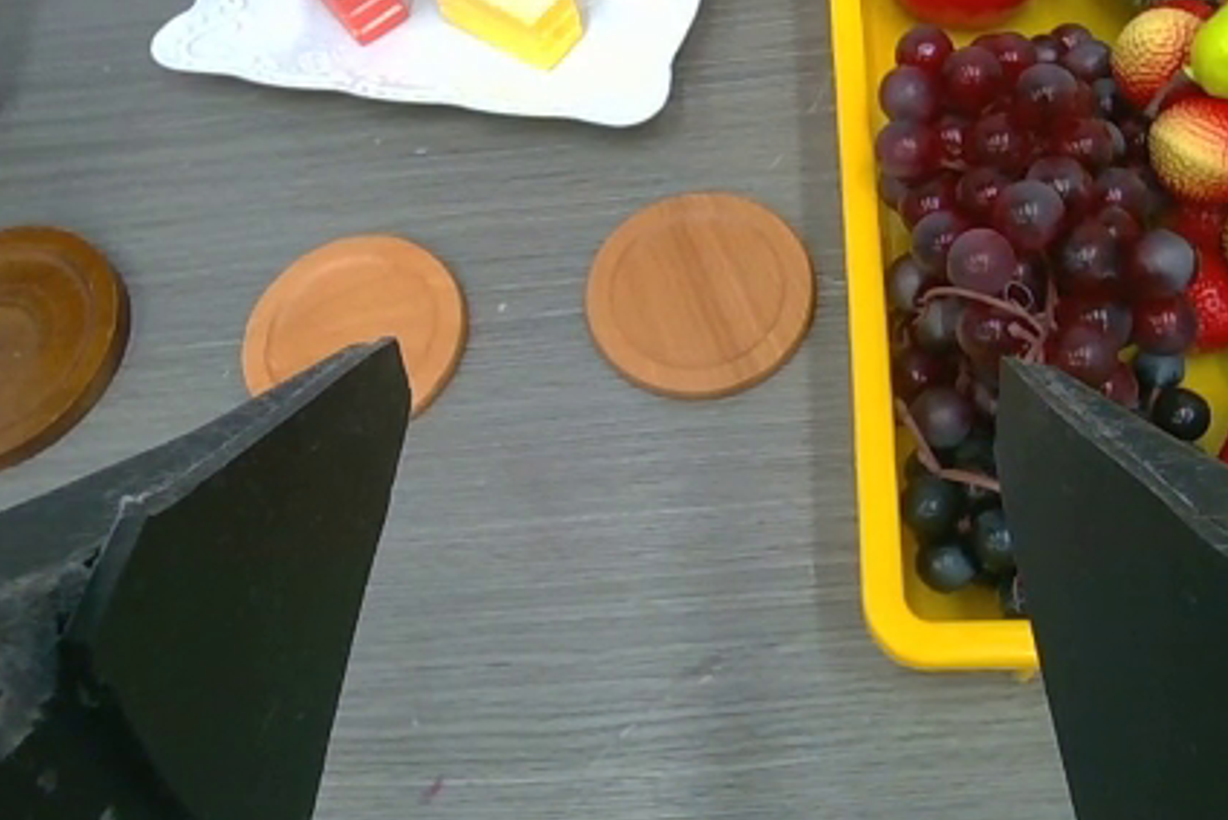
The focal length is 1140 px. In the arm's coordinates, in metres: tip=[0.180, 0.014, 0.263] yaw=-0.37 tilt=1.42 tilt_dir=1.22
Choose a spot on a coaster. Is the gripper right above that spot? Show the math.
Coaster: at (699, 285)
Going straight down, the gripper lands at: (797, 712)
Error right in the image ≈ -0.034 m
Error up in the image ≈ 0.156 m
Image right, in the arm's axes = (cos(yaw), sin(yaw)) = (cos(-0.37), sin(-0.37)) = (0.932, -0.362)
Image up, in the arm's axes = (-sin(yaw), cos(yaw)) = (0.362, 0.932)
Move = error right × image right + error up × image up = -0.034 × (0.932, -0.362) + 0.156 × (0.362, 0.932) = (0.025, 0.158) m
Target = tip + move = (0.180, 0.014) + (0.025, 0.158) = (0.205, 0.172) m
Length of the move = √(0.025² + 0.158²) = 0.160 m
Lined up (within 0.02 m)? 0.160 ≥ 0.02, so no
